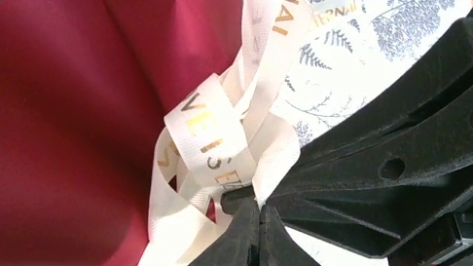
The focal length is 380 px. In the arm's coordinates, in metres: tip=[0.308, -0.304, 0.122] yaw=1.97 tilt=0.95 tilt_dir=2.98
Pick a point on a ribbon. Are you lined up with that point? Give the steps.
Ribbon: pixel (206, 138)
Where the gripper would land, going straight down: (156, 177)
Error right in the image ≈ -0.021 m (measured in the arm's xy plane; from this camera angle, the point appears right of the landing spot)
Error up in the image ≈ 0.028 m
Image right, in the arm's axes = (cos(yaw), sin(yaw)) = (cos(1.97), sin(1.97)) = (-0.389, 0.921)
Image up, in the arm's axes = (-sin(yaw), cos(yaw)) = (-0.921, -0.389)
Move = error right × image right + error up × image up = -0.021 × (-0.389, 0.921) + 0.028 × (-0.921, -0.389) = (-0.018, -0.030) m
Goal = tip + move = (0.308, -0.304) + (-0.018, -0.030) = (0.290, -0.334) m
Length of the move = √((-0.018)² + (-0.030)²) = 0.035 m
Lined up (within 0.02 m)? 0.035 ≥ 0.02, so no
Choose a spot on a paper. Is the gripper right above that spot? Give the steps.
Paper: pixel (75, 123)
Where the gripper would land, going straight down: (156, 177)
Error right in the image ≈ -0.051 m
Error up in the image ≈ 0.033 m
Image right, in the arm's axes = (cos(yaw), sin(yaw)) = (cos(1.97), sin(1.97)) = (-0.389, 0.921)
Image up, in the arm's axes = (-sin(yaw), cos(yaw)) = (-0.921, -0.389)
Move = error right × image right + error up × image up = -0.051 × (-0.389, 0.921) + 0.033 × (-0.921, -0.389) = (-0.011, -0.060) m
Goal = tip + move = (0.308, -0.304) + (-0.011, -0.060) = (0.297, -0.364) m
Length of the move = √((-0.011)² + (-0.060)²) = 0.061 m
Lined up (within 0.02 m)? 0.061 ≥ 0.02, so no
